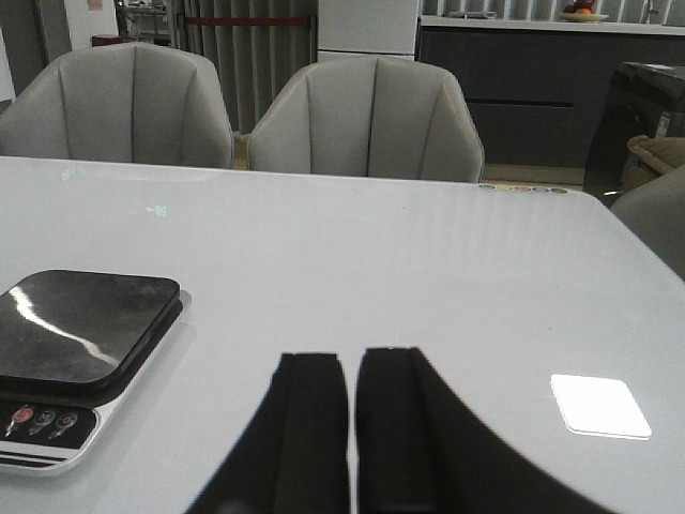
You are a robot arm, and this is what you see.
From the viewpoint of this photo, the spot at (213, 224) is 26.6 inches away.
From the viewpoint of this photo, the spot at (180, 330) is 18.0 inches away.
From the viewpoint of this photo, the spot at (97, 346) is 14.6 inches away.
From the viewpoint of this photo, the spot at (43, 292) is 17.1 inches away.
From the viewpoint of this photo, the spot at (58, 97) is 44.6 inches away.
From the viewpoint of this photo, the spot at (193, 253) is 23.4 inches away.
